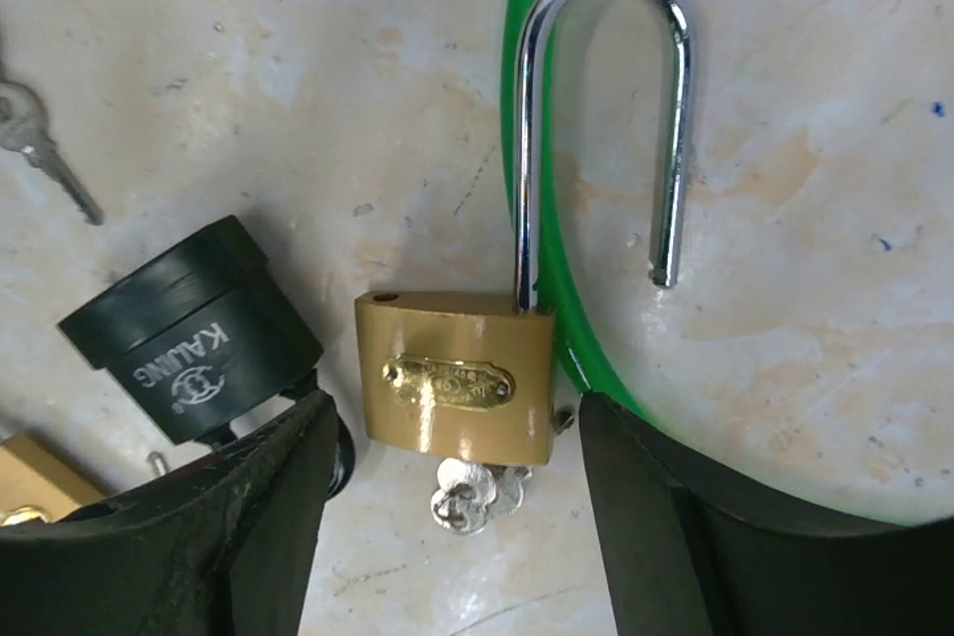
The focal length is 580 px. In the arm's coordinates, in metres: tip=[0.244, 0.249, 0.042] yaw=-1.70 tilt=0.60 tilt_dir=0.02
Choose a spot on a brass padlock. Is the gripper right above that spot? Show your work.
Brass padlock: at (21, 486)
Where the gripper would land: (464, 392)
Error right in the picture ≈ -0.150 m
Error up in the picture ≈ -0.045 m
Picture right, in the arm's axes = (cos(yaw), sin(yaw)) = (cos(-1.70), sin(-1.70)) = (-0.129, -0.992)
Picture up, in the arm's axes = (-sin(yaw), cos(yaw)) = (0.992, -0.129)
Move = error right * picture right + error up * picture up = -0.150 * (-0.129, -0.992) + (-0.045) * (0.992, -0.129) = (-0.025, 0.155) m
Target = tip + move = (0.244, 0.249) + (-0.025, 0.155) = (0.219, 0.404) m
Distance to move = sqrt((-0.025)^2 + 0.155^2) = 0.157 m
Lined up (within 0.02 m)? 0.157 >= 0.02, so no
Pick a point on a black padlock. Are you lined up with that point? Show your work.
Black padlock: at (198, 334)
Where the gripper would land: (464, 392)
Error right in the picture ≈ -0.071 m
Error up in the picture ≈ 0.016 m
Picture right, in the arm's axes = (cos(yaw), sin(yaw)) = (cos(-1.70), sin(-1.70)) = (-0.129, -0.992)
Picture up, in the arm's axes = (-sin(yaw), cos(yaw)) = (0.992, -0.129)
Move = error right * picture right + error up * picture up = -0.071 * (-0.129, -0.992) + 0.016 * (0.992, -0.129) = (0.025, 0.068) m
Target = tip + move = (0.244, 0.249) + (0.025, 0.068) = (0.269, 0.317) m
Distance to move = sqrt(0.025^2 + 0.068^2) = 0.072 m
Lined up (within 0.02 m)? 0.072 >= 0.02, so no
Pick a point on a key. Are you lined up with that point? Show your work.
Key: at (19, 131)
Where the gripper would land: (464, 392)
Error right in the picture ≈ -0.130 m
Error up in the picture ≈ 0.068 m
Picture right, in the arm's axes = (cos(yaw), sin(yaw)) = (cos(-1.70), sin(-1.70)) = (-0.129, -0.992)
Picture up, in the arm's axes = (-sin(yaw), cos(yaw)) = (0.992, -0.129)
Move = error right * picture right + error up * picture up = -0.130 * (-0.129, -0.992) + 0.068 * (0.992, -0.129) = (0.084, 0.120) m
Target = tip + move = (0.244, 0.249) + (0.084, 0.120) = (0.328, 0.369) m
Distance to move = sqrt(0.084^2 + 0.120^2) = 0.146 m
Lined up (within 0.02 m)? 0.146 >= 0.02, so no
